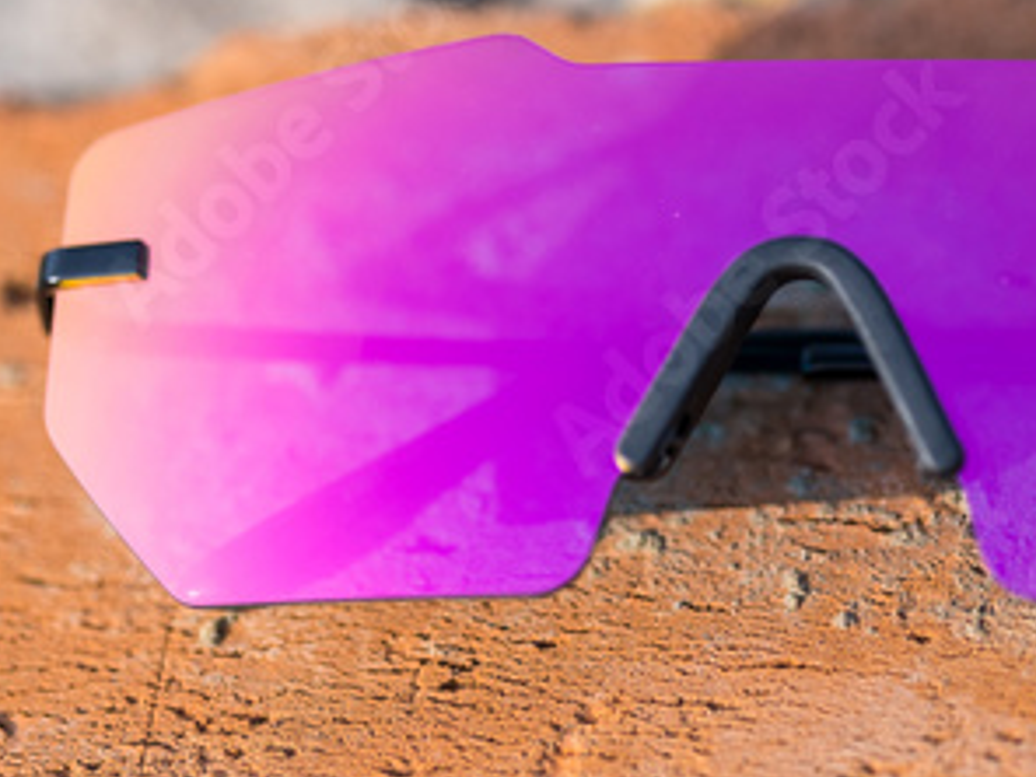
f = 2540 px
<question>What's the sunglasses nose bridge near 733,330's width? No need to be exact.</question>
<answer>About 1 inch.</answer>
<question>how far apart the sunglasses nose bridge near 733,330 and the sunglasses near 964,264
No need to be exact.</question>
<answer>About 1 inch.</answer>
